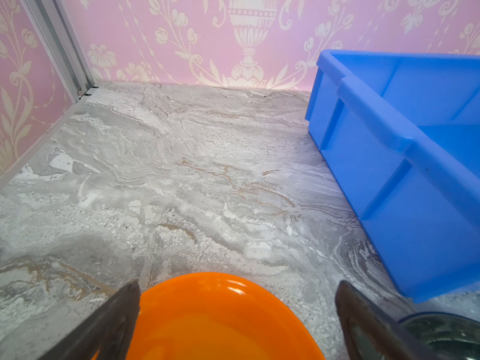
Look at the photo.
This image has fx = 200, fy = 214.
> Which way and how far, on each of its three axes, should the hand travel to reach the round orange plastic plate at (216, 321)? Answer in mm.
14 mm left, then 50 mm down, then 15 mm forward
